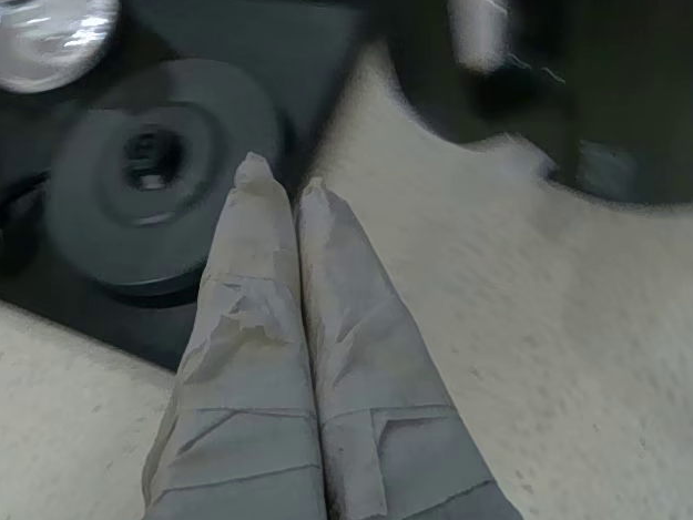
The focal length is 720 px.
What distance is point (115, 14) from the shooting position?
43.1 cm

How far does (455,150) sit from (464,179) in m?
0.02

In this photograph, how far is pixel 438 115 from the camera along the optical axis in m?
0.23

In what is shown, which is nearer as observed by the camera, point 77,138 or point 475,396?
point 475,396

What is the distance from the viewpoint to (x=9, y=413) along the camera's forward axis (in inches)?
13.52

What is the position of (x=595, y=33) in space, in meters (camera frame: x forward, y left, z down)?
(0.235, -0.076, -0.070)

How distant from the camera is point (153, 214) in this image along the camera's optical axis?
34.9 centimetres

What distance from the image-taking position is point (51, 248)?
0.38 metres

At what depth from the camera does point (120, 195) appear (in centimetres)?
35.9

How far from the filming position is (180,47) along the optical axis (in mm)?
416

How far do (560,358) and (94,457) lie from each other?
0.21 m

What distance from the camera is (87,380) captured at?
341mm

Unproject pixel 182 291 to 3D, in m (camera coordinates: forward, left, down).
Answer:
(0.346, 0.082, 0.015)

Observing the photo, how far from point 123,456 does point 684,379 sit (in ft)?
0.76

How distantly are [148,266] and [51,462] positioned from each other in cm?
10.6

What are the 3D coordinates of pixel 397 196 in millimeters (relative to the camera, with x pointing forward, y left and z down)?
(344, -22, -30)

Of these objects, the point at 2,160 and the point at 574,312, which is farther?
the point at 2,160

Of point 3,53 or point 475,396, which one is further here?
point 3,53

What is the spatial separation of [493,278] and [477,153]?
64mm

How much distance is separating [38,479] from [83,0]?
0.28m

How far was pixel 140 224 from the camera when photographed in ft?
1.15
